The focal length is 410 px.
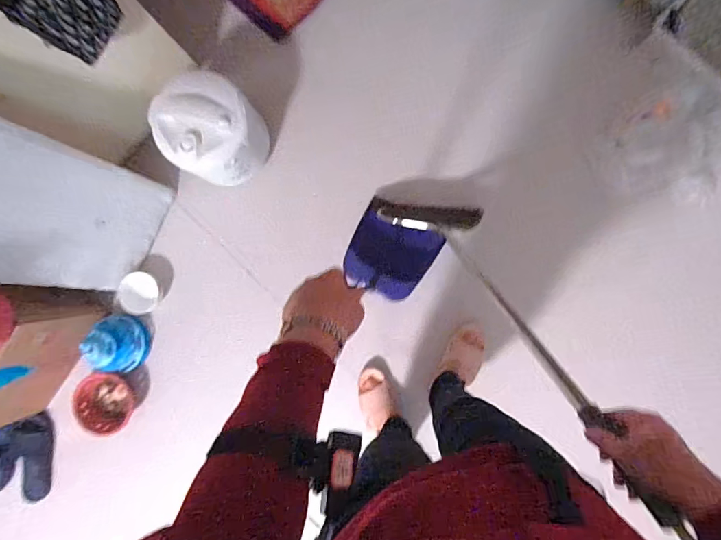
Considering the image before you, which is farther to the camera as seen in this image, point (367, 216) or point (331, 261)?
point (331, 261)

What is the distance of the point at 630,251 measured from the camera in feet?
4.11

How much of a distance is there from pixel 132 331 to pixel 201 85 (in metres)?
0.76

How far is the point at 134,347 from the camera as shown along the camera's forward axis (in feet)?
4.16

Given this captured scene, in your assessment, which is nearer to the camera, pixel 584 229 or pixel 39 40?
pixel 39 40

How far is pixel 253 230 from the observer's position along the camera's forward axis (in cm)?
137.5

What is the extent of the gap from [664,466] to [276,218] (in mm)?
1203

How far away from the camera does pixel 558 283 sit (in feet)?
4.62

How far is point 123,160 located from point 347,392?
3.089ft

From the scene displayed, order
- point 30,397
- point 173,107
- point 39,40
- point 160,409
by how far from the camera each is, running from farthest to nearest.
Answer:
point 160,409, point 30,397, point 173,107, point 39,40

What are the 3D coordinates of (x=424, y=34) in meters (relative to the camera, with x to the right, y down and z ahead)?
(0.200, -0.729, 1.260)

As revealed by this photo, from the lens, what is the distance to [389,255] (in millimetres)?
1161

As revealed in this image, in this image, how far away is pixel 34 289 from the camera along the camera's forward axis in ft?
3.56

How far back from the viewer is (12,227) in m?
0.99

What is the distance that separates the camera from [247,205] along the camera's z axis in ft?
4.41

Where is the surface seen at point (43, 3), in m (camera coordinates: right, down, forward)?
(-0.585, -0.493, 0.752)

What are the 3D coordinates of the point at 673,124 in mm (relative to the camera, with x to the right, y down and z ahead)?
(821, -383, 1069)

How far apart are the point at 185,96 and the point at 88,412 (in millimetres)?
1009

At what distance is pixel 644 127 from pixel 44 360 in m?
1.77

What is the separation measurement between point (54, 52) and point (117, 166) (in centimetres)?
36.8

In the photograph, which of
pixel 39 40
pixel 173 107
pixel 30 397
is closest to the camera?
pixel 39 40

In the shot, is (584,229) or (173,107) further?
(584,229)

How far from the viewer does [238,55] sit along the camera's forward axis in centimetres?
139.3
